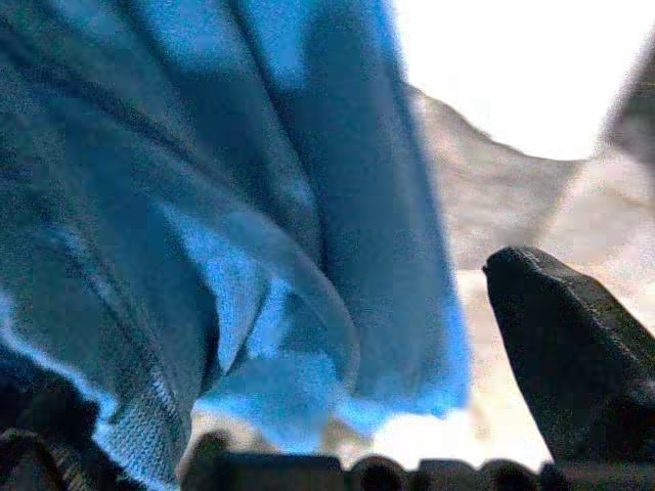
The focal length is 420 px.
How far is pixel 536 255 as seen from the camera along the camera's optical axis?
90 millimetres

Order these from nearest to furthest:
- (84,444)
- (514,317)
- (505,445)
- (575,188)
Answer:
1. (84,444)
2. (514,317)
3. (505,445)
4. (575,188)

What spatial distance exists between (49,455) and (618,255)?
86.3 cm

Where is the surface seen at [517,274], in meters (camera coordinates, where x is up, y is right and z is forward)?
(-0.007, 0.040, 0.088)

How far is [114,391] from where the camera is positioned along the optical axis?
6.3 centimetres

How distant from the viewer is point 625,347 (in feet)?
0.205

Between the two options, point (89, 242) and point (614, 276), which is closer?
point (89, 242)

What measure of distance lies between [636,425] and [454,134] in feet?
2.975

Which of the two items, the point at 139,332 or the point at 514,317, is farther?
the point at 514,317

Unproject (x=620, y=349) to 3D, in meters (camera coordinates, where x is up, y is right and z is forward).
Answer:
(-0.016, 0.044, 0.062)

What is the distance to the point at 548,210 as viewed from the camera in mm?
783

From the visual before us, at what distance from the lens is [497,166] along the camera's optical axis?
843mm

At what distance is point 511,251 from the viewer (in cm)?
9.2

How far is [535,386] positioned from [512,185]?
817mm

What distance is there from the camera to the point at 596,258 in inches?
28.67

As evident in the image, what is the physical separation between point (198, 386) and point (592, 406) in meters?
0.071

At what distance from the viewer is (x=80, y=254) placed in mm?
66

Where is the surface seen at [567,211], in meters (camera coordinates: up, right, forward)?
(0.058, 0.449, 0.775)

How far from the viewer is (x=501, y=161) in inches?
33.28

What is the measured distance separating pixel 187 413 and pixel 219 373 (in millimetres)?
16

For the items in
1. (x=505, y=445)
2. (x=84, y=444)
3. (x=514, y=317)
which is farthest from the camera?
(x=505, y=445)

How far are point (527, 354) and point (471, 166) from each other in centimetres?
83.2

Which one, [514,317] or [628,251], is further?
[628,251]
